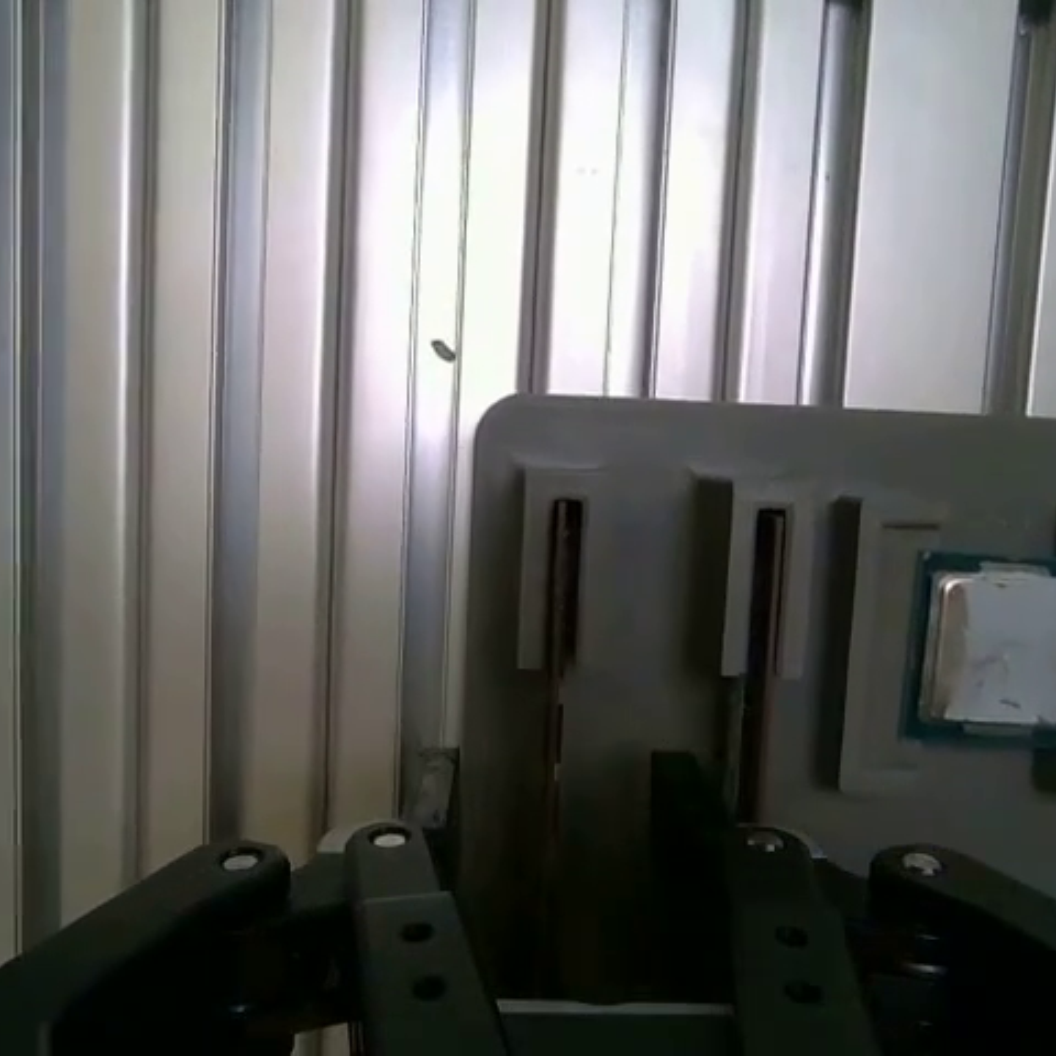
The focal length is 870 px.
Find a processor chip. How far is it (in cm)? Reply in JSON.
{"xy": [1004, 625], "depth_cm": 16.5}
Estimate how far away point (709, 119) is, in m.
0.174
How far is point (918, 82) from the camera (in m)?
0.174
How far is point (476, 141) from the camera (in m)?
0.173
